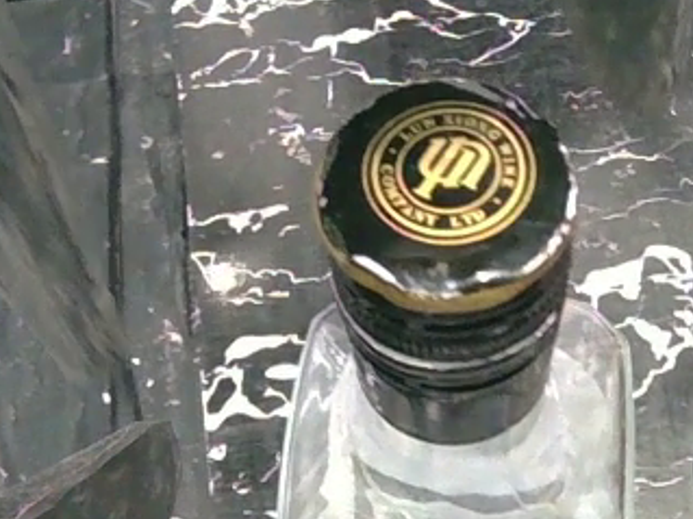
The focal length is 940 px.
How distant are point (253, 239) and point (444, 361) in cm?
33.5

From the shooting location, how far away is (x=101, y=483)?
0.12m

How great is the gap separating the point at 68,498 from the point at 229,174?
350 mm

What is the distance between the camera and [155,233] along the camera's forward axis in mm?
446

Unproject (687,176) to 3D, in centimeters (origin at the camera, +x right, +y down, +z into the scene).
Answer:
(15.7, -3.8, 42.1)

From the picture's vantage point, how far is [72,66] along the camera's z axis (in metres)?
0.50

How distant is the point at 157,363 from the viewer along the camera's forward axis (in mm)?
414

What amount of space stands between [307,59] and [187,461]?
0.21 meters

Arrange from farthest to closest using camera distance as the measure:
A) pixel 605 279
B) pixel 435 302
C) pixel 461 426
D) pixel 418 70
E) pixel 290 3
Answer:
1. pixel 290 3
2. pixel 418 70
3. pixel 605 279
4. pixel 461 426
5. pixel 435 302

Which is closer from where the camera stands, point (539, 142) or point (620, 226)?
point (539, 142)

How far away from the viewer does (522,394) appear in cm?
12.1

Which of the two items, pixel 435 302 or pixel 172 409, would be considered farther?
pixel 172 409

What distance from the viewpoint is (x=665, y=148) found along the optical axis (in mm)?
430

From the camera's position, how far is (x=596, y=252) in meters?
0.41

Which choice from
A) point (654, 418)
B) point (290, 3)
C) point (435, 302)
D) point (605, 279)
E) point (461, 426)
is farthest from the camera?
point (290, 3)

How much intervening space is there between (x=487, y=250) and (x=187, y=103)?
40.0 cm

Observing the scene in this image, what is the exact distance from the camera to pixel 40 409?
40.7 centimetres

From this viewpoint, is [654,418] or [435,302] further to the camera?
[654,418]

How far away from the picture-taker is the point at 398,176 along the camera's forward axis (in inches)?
3.91

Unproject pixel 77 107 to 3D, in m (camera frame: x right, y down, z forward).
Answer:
(-0.132, -0.075, 0.489)

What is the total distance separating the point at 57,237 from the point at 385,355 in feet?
0.12

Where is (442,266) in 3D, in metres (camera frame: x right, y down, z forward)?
(0.010, 0.001, 0.095)

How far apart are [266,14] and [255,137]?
0.08 metres
